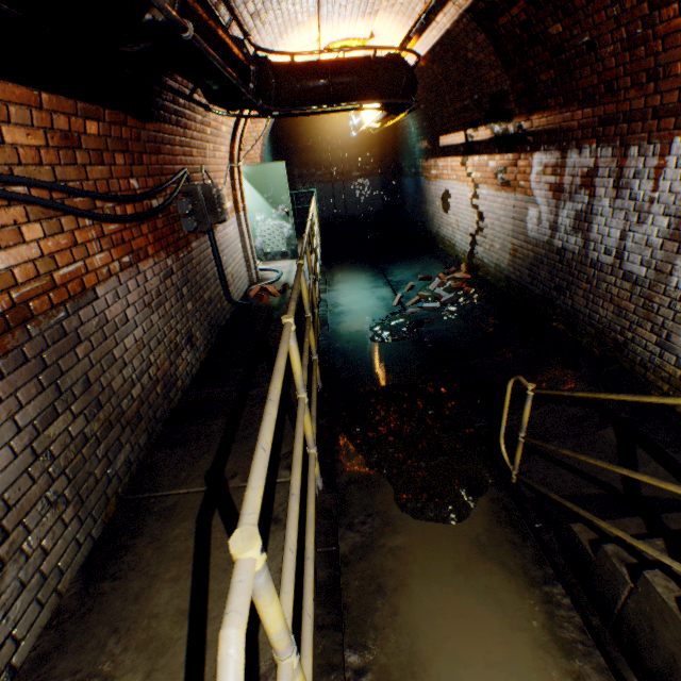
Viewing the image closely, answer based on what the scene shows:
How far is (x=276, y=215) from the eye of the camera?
785cm

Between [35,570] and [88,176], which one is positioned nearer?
[35,570]

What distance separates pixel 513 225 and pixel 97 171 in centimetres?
535

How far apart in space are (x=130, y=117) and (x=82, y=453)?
2577mm

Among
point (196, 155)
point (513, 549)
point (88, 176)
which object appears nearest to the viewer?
point (88, 176)

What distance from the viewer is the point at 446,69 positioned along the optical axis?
570cm

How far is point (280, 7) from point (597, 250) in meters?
4.71

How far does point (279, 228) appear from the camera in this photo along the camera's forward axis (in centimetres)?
795

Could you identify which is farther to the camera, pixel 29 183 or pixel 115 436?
pixel 115 436

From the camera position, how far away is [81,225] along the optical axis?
2262mm

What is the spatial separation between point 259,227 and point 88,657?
765cm

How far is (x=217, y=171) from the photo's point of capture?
17.2ft

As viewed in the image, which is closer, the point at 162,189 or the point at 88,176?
the point at 88,176

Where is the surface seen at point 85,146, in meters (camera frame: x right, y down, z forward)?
(-1.70, -1.30, 2.28)

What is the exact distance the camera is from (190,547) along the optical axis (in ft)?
6.77

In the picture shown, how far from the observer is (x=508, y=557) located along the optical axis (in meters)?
2.77

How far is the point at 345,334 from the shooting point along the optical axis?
6.63 metres

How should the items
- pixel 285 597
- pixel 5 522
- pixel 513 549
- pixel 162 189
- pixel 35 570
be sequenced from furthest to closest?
pixel 162 189 > pixel 513 549 > pixel 35 570 > pixel 5 522 > pixel 285 597

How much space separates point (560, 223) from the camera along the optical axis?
426 cm

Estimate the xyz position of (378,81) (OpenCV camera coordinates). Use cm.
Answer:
(44, -302, 397)

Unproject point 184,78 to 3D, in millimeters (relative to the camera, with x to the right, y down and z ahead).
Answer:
(-1073, -1805, 2344)

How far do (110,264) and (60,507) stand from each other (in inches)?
64.4

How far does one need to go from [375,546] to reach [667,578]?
191cm
